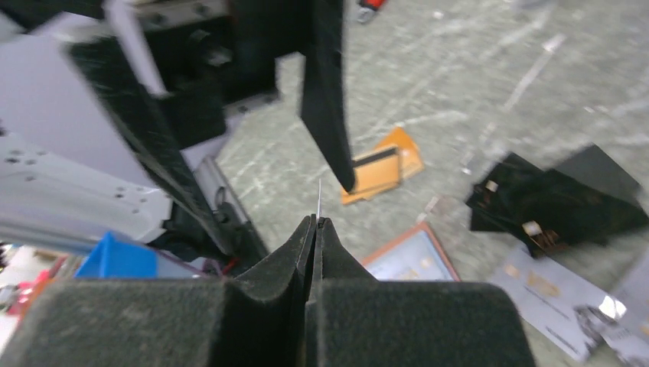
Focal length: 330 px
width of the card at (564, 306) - 5.4 centimetres
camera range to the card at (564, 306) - 26.6 centimetres
